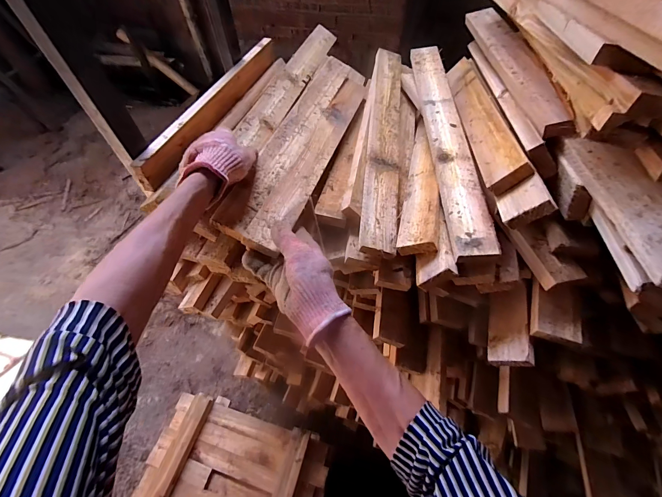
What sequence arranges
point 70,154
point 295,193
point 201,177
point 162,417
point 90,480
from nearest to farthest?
1. point 90,480
2. point 201,177
3. point 295,193
4. point 162,417
5. point 70,154

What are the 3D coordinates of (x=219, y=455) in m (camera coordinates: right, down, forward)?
(-0.331, 0.611, 0.959)

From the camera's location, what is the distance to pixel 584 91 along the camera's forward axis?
0.33m

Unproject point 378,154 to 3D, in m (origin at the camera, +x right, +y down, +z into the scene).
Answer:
(0.079, -0.156, 0.538)

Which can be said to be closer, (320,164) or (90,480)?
(90,480)

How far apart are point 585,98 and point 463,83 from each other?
38.1 cm

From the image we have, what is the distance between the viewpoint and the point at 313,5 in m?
2.32

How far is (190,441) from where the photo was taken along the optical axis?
37.57 inches

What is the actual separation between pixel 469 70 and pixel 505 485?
71.4 cm

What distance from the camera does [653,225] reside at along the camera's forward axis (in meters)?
0.28

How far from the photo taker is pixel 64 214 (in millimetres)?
1910

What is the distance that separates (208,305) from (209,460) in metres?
0.64

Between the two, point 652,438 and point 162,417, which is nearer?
point 652,438

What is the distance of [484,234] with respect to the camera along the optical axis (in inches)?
16.11

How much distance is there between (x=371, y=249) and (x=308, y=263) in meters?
0.12

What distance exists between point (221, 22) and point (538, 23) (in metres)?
0.54

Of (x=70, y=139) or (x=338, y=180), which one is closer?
(x=338, y=180)

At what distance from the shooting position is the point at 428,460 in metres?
0.30

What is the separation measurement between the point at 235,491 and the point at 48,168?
2.38m

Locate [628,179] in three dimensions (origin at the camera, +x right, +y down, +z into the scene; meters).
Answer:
(0.297, -0.069, 0.324)

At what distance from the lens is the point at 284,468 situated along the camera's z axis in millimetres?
885

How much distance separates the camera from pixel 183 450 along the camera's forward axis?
937 millimetres

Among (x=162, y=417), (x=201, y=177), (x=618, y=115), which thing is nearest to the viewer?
(x=618, y=115)
